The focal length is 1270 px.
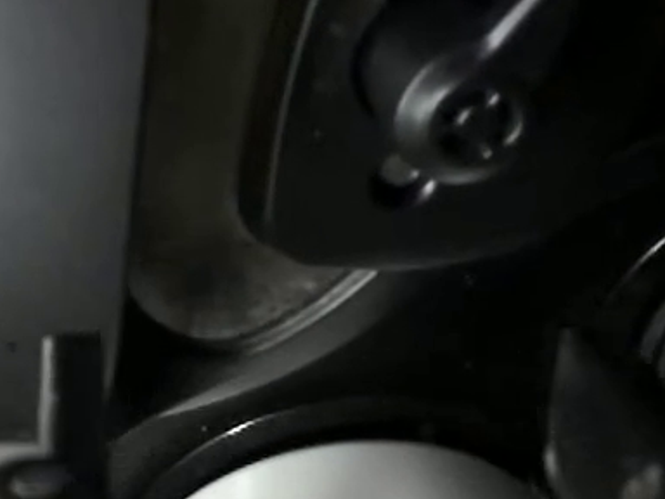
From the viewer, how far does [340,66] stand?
0.226m

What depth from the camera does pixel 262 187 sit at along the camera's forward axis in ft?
0.794

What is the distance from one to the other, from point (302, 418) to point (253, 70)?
1.149 feet

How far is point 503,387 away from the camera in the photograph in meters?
0.587

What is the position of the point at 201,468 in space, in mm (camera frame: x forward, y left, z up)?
(570, 59, -99)

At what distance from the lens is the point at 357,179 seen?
0.243 meters

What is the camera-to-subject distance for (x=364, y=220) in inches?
9.84

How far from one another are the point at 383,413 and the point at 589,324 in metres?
0.095

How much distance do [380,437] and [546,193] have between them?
34.2 cm

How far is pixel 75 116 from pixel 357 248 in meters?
0.083

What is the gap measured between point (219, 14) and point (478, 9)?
0.046m

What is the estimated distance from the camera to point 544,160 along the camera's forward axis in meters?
0.249

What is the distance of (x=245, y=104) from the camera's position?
243 mm

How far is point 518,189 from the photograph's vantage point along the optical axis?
25.3 centimetres

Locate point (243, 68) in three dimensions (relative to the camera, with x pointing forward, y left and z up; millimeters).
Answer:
(240, 17, 34)

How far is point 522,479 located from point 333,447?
101mm

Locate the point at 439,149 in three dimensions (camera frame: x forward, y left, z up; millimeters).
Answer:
(219, -17, 17)

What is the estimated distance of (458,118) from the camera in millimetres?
216
